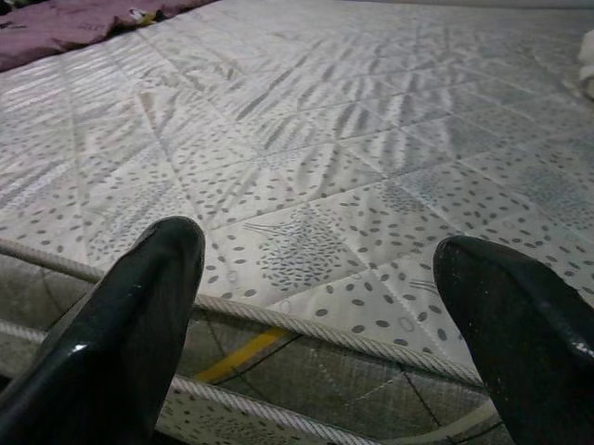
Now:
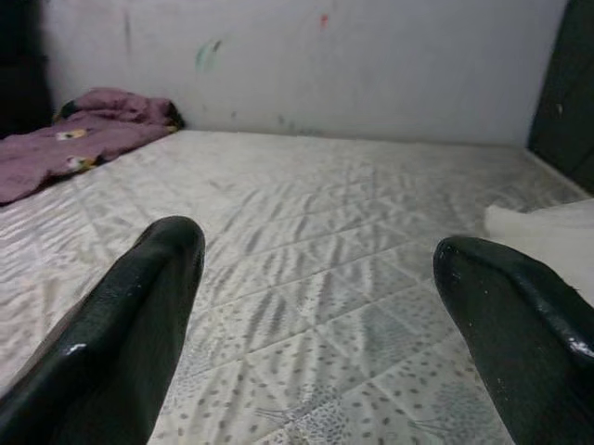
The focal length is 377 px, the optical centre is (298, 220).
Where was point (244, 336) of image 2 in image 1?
[333, 131]
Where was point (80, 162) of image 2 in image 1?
[142, 15]
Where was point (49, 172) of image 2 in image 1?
[116, 20]
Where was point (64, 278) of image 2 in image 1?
[156, 92]
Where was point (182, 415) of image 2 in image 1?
[288, 172]
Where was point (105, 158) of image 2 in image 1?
[164, 15]
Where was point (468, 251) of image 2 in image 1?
on the gripper
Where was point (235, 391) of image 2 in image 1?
[332, 162]
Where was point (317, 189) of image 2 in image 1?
[387, 40]
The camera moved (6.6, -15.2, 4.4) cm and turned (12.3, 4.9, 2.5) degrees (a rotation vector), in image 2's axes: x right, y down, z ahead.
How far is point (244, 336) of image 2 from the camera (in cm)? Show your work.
In image 1: (333, 131)
Lens distortion: small
Corrected for the turn = (333, 131) rotated by (-12.3, -4.9, -2.5) degrees = (298, 213)
Shift in y = 213 - 336 = -123 px
Pixels from centre = 213 - 220 = -7 px
Depth = (focal length × move down - pixels from centre × move ahead) / shift = (377 × (-15.2) - (-7) × 4.4) / (-123) = (-5730.4 - (-30.8)) / (-123) = -5699.6 / (-123) = 46.3 cm
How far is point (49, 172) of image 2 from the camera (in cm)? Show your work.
In image 1: (116, 20)
Lens distortion: small
Corrected for the turn = (116, 20) rotated by (-12.3, -4.9, -2.5) degrees = (85, 116)
Shift in y = 116 - 172 = -56 px
Pixels from centre = 116 - 220 = -104 px
Depth = (focal length × move down - pixels from centre × move ahead) / shift = (377 × (-15.2) - (-104) × 4.4) / (-56) = (-5730.4 - (-457.6)) / (-56) = -5272.8 / (-56) = 94.2 cm
